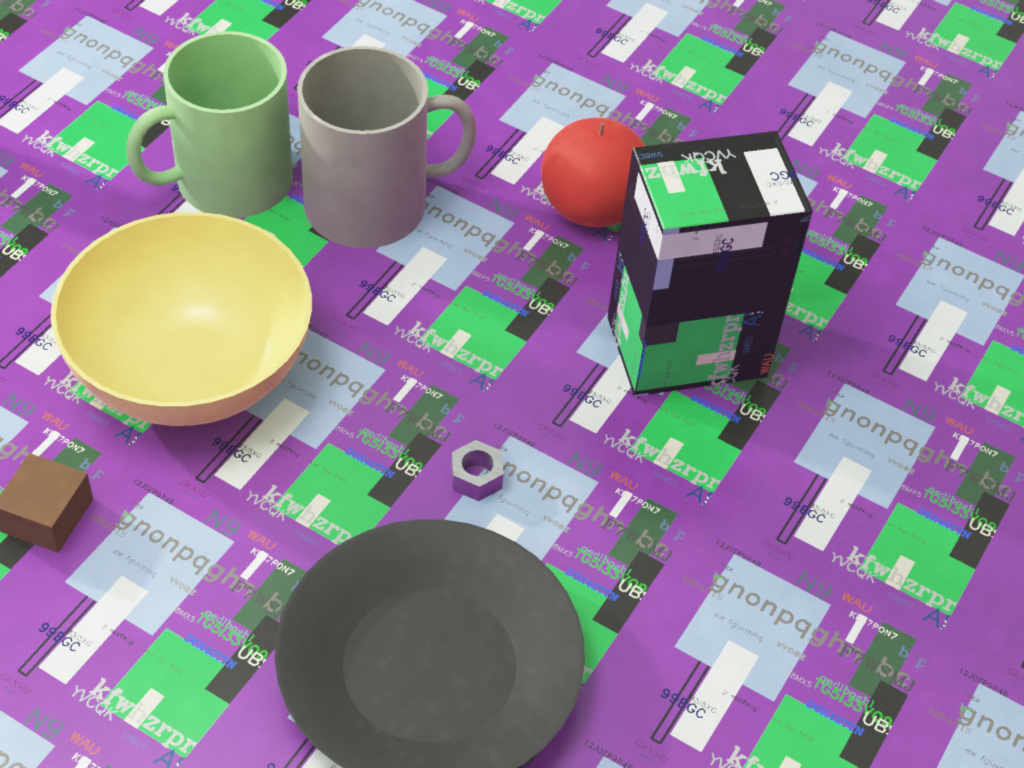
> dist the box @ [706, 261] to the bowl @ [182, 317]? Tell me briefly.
Measured in 3D, the distance from the box @ [706, 261] to the bowl @ [182, 317] is 36.6 centimetres.
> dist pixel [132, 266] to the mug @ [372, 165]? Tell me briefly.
Measured in 3D, the distance from pixel [132, 266] to the mug @ [372, 165] is 17.7 centimetres.
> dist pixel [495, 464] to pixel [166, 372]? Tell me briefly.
Measured in 3D, the distance from pixel [495, 464] to pixel [166, 372] is 23.4 centimetres.
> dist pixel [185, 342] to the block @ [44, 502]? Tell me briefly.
Measured in 3D, the distance from pixel [185, 342] to the block @ [44, 502] is 16.7 centimetres.
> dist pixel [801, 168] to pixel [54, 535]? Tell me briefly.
Measured in 3D, the distance from pixel [801, 168] to pixel [54, 535] is 62.3 centimetres.
